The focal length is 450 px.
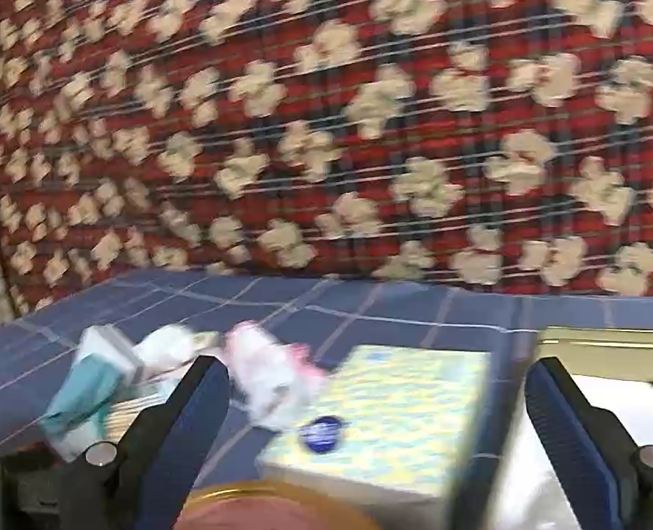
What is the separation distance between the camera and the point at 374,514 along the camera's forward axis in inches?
7.30

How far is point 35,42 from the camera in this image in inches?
27.39

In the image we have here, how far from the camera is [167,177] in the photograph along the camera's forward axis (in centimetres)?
63.5

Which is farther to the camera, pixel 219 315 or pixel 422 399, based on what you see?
pixel 219 315

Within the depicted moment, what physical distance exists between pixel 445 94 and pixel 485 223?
152 millimetres

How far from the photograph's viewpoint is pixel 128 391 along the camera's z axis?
0.955ft

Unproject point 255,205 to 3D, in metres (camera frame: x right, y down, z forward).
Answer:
(-0.094, -0.077, 0.590)

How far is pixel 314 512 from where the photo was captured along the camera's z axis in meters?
0.167

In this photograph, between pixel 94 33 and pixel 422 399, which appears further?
pixel 94 33

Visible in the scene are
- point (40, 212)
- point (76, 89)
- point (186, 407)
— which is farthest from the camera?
point (40, 212)

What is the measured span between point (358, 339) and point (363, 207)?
172 mm

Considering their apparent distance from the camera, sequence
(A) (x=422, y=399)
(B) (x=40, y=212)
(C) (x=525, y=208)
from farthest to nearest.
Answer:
1. (B) (x=40, y=212)
2. (C) (x=525, y=208)
3. (A) (x=422, y=399)

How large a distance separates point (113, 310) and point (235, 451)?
35.7 cm

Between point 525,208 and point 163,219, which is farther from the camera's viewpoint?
point 163,219

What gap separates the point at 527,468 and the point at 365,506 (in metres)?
0.105

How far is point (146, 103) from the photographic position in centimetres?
60.9

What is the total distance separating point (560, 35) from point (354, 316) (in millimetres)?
375

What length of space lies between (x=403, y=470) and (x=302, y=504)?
4.7cm

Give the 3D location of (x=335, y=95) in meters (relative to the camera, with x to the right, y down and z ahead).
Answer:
(0.007, -0.193, 0.489)

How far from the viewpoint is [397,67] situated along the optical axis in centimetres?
45.2

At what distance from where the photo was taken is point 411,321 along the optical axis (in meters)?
0.456

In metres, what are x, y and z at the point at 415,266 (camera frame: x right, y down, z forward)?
(0.107, 0.003, 0.538)

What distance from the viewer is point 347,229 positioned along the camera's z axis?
551mm
